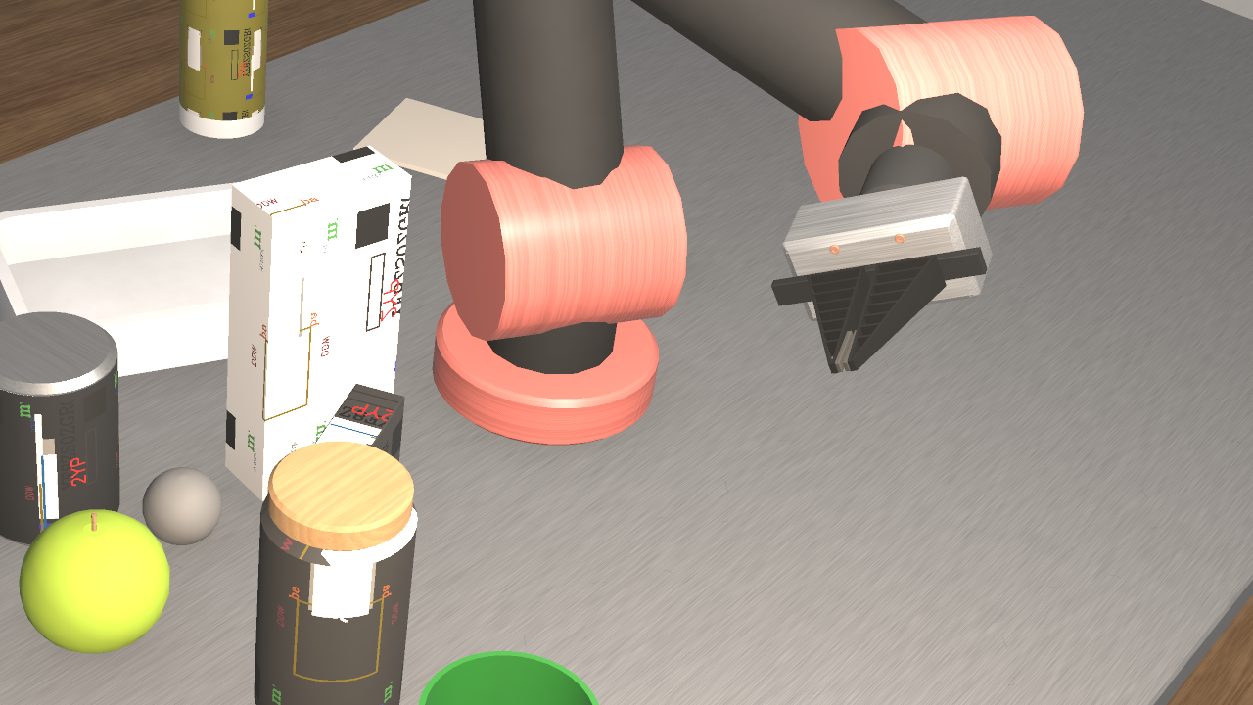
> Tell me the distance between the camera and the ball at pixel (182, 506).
around 1.041 m
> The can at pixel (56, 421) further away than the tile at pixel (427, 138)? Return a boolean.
false
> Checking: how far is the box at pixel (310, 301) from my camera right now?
around 1.051 m
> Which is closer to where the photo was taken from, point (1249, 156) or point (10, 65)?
point (1249, 156)
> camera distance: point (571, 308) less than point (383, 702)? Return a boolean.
false
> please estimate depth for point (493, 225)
around 1.121 m
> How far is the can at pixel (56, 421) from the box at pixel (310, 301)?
around 0.147 m
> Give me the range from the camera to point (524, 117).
around 1.134 m
